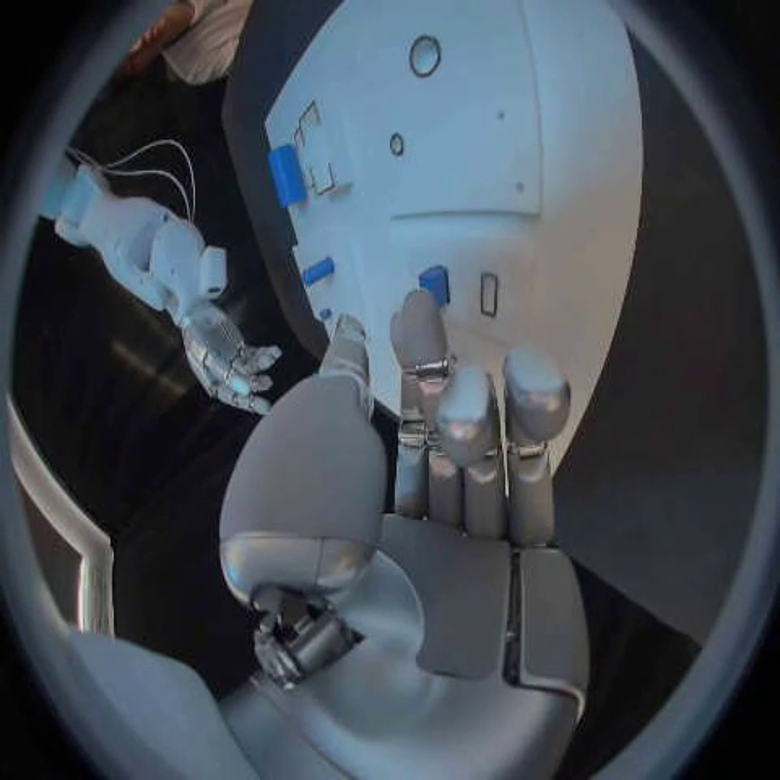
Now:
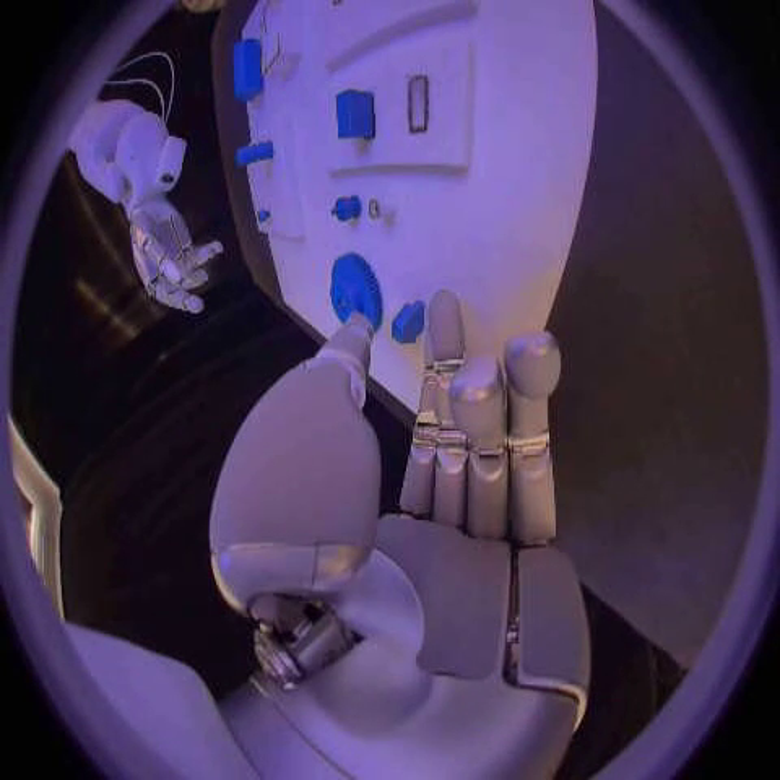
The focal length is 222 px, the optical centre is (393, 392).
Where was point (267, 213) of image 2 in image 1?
[328, 312]
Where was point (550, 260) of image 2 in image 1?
[577, 399]
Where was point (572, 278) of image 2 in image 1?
[592, 409]
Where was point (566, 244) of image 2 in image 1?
[589, 391]
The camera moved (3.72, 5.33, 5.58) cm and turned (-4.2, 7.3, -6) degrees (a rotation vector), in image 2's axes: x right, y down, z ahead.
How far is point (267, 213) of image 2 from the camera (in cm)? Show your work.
In image 1: (328, 312)
Lens distortion: too large to triangulate
Estimated depth ≈ 21.7 cm
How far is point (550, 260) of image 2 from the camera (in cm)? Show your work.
In image 1: (577, 399)
Lens distortion: too large to triangulate
Estimated depth ≈ 7.7 cm
